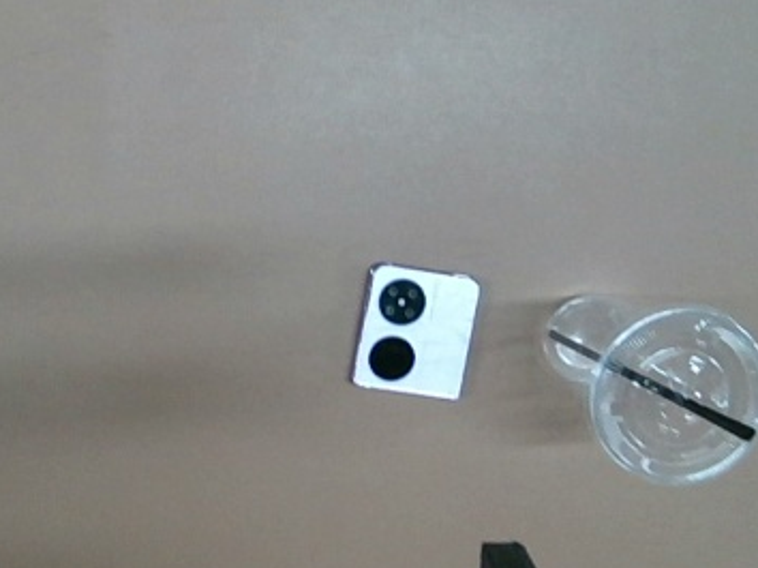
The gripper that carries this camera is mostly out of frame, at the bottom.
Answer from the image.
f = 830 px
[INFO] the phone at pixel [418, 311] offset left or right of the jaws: right 0.100 metres
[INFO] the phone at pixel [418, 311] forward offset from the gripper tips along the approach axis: 0.395 metres
